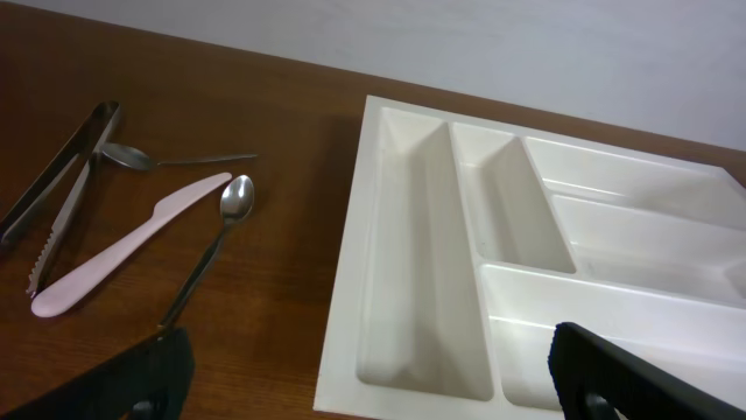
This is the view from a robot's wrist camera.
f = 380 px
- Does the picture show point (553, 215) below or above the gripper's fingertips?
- above
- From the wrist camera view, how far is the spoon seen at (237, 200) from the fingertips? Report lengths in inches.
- around 9.6 in
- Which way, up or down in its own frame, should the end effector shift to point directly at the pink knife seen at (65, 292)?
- down
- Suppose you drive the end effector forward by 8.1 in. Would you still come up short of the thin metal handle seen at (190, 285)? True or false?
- false
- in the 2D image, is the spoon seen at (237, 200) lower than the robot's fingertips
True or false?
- false
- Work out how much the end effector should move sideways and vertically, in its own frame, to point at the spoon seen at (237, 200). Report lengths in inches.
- left by 4.4 in, down by 2.2 in
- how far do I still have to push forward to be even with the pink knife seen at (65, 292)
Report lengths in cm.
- around 11.4 cm
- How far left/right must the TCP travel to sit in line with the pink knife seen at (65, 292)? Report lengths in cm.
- left by 19.0 cm
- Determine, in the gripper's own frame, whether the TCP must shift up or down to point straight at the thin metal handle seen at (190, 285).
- down
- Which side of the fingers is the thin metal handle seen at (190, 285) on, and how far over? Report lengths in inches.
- left by 4.9 in
